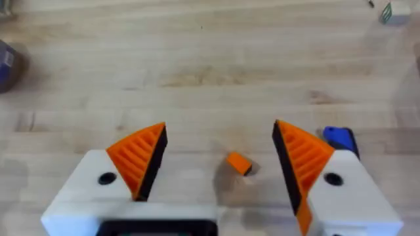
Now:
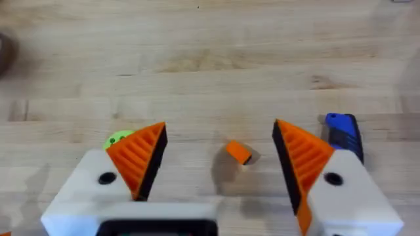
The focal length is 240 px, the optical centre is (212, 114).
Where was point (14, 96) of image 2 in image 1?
[22, 107]
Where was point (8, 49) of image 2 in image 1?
[20, 64]
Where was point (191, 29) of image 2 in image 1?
[194, 46]
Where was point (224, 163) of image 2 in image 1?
[225, 175]
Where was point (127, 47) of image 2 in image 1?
[133, 63]
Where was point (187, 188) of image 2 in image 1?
[188, 199]
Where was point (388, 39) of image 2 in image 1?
[381, 57]
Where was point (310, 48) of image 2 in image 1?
[307, 65]
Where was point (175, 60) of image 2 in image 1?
[179, 75]
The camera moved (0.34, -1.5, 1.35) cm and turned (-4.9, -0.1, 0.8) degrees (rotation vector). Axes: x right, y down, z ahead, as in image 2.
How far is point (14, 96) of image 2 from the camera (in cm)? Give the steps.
Match in image 1: (22, 107)
Lens distortion: small
Corrected for the turn = (22, 107) rotated by (4.9, 0.1, -0.8) degrees = (21, 89)
Parallax in x = 21 − 14 = 7 px, too small to triangulate
Depth ≈ 51.1 cm
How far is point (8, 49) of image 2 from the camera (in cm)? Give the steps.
Match in image 1: (20, 64)
Lens distortion: small
Corrected for the turn = (20, 64) rotated by (4.9, 0.1, -0.8) degrees = (16, 45)
Parallax in x = 16 − 8 = 8 px, too small to triangulate
Depth ≈ 53.2 cm
